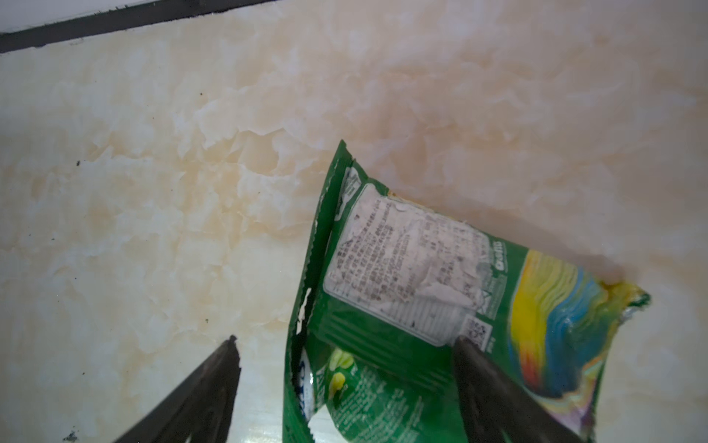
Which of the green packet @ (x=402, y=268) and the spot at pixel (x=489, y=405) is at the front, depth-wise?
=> The spot at pixel (x=489, y=405).
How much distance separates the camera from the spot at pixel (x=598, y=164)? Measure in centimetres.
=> 12.8cm.
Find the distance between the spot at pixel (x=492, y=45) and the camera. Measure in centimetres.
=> 14.3cm.
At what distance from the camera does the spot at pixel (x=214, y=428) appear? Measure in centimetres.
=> 8.0cm.
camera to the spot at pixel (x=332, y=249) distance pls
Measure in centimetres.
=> 11.2cm.
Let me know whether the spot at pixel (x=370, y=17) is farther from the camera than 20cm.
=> No.
